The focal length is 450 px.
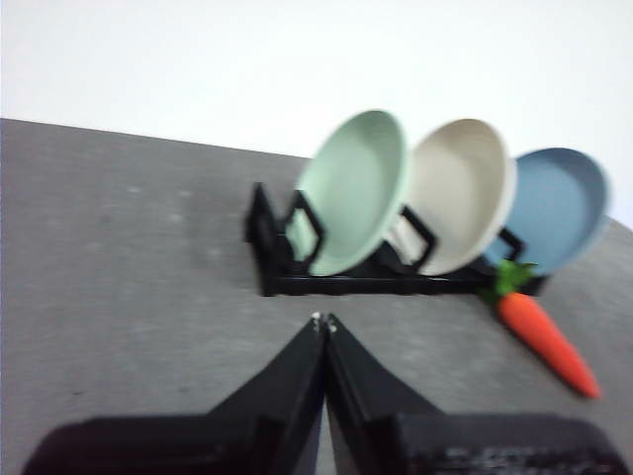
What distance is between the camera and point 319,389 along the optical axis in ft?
0.37

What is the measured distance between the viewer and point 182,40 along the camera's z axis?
70.3cm

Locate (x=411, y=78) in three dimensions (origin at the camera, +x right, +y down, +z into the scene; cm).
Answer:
(16.8, -30.4, 85.9)

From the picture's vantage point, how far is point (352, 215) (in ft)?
1.77

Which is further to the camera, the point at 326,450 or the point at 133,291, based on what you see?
the point at 133,291

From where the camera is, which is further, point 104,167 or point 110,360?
point 104,167

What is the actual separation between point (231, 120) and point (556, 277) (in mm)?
599

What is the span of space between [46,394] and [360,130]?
1.355ft

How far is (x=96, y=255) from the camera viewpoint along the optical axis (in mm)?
466

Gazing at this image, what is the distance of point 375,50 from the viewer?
806 mm

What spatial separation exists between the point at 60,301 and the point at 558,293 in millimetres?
632

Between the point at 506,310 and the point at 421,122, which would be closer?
the point at 506,310

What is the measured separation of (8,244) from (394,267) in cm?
41.6

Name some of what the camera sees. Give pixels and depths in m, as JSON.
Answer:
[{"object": "green plate", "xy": [353, 191], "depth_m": 0.553}]

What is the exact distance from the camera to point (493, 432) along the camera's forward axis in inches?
2.13

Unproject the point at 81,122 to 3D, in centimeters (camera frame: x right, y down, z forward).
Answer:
(-38.9, -18.6, 72.5)

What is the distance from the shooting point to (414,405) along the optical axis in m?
0.08

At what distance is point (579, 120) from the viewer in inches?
40.40
